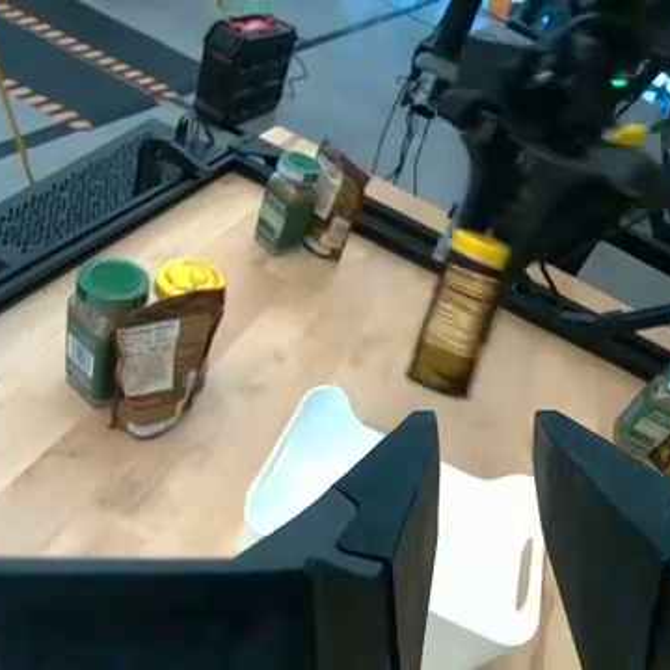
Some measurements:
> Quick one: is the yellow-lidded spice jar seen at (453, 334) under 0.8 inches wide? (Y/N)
N
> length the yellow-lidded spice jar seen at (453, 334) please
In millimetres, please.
I'd guess 112 millimetres.
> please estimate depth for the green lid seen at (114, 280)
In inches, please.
The depth is 15.9 inches.
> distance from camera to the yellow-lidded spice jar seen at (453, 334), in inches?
Roughly 16.1 inches.
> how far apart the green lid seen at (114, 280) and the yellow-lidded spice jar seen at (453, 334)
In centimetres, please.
That's roughly 23.1 centimetres.
